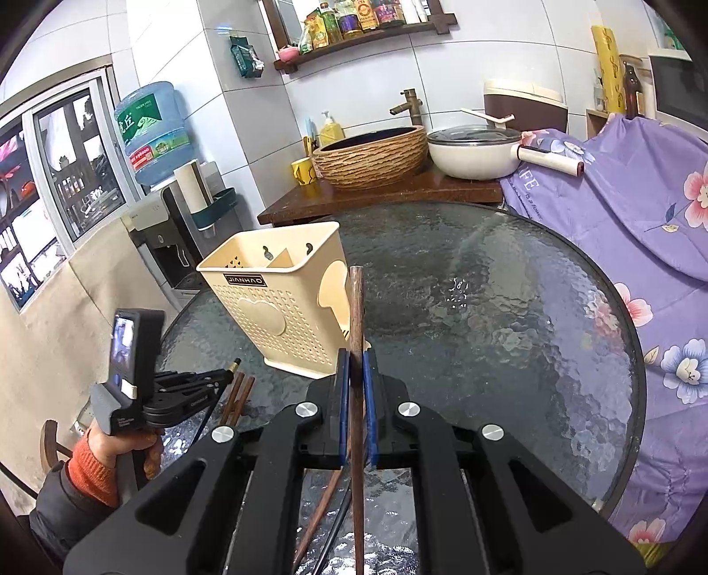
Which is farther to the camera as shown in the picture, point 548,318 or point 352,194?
point 352,194

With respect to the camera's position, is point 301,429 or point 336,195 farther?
point 336,195

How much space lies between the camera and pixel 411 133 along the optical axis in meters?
0.686

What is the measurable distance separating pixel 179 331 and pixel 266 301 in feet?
1.168

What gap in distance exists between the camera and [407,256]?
449 millimetres

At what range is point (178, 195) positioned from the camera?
0.737 meters

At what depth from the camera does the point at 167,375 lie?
0.250 meters

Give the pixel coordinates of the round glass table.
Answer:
(509,310)

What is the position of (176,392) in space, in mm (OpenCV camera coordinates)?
(-166, 99, 203)

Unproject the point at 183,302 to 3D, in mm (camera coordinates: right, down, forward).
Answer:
(-765, 71, 1056)

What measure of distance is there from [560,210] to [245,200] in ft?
3.410

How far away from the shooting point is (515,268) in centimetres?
35.2

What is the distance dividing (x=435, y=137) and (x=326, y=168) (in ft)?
1.113

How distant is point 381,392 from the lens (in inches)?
3.41

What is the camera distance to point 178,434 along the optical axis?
262mm

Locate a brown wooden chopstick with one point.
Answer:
[357,310]

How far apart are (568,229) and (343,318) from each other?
0.584m

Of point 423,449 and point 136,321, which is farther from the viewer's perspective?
point 136,321

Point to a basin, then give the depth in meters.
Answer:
(372, 155), 0.690 meters

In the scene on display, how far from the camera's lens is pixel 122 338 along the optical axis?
0.172 meters

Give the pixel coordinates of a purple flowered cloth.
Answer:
[642, 213]

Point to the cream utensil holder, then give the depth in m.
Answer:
[284,301], 0.215 m

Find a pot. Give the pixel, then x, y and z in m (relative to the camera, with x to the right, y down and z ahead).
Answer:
[474,153], at (0.299, -0.332, 0.570)
